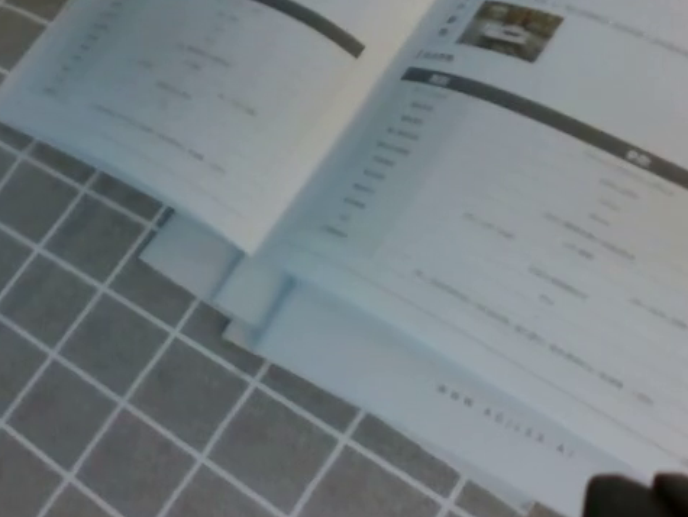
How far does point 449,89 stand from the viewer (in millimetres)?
387

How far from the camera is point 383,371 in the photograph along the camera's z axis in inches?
13.35

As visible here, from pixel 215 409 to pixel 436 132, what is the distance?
15.1cm

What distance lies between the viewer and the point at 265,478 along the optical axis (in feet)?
1.16

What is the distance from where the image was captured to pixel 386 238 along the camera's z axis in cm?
36.3

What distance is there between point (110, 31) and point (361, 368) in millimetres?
245

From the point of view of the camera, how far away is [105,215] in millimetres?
435

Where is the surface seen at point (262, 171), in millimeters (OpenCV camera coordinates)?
(-35, -38, 383)

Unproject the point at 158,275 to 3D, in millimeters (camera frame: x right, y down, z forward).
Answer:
(-87, 8, 410)

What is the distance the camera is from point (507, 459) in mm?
312

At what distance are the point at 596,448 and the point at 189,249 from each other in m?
0.20

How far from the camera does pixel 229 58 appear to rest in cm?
41.2

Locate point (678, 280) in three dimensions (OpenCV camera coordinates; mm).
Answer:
(121, 8, 328)

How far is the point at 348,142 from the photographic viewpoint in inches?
15.32

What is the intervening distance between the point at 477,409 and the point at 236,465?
10.4cm

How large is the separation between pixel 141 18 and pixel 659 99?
10.08 inches

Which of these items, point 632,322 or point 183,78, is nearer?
point 632,322

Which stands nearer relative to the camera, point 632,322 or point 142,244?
point 632,322

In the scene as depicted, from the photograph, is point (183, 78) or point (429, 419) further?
point (183, 78)

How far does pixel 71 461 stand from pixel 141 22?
225 mm

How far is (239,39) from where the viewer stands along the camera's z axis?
1.362 ft
